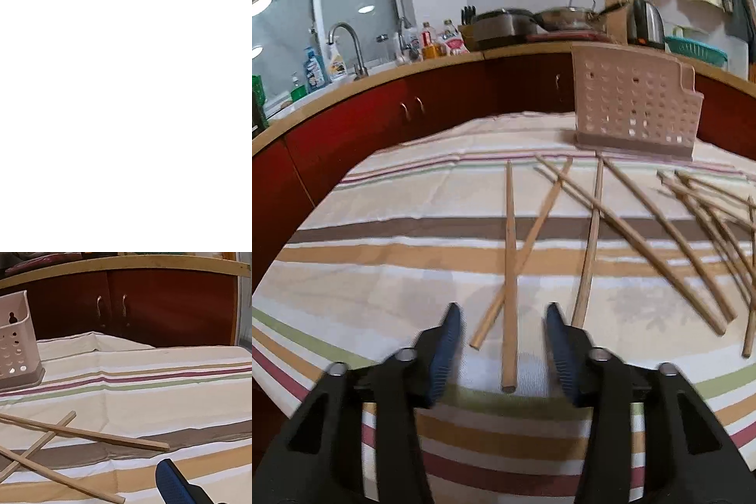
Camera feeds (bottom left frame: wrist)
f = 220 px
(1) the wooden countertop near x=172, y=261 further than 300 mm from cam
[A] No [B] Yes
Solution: B
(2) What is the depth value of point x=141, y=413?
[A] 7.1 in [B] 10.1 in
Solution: B
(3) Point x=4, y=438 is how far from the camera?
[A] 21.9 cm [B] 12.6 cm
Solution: A
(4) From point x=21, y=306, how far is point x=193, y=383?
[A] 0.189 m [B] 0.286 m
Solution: B
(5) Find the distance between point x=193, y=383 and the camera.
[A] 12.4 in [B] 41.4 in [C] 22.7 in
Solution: A
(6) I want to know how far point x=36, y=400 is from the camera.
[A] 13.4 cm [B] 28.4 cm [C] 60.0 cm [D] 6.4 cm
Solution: B
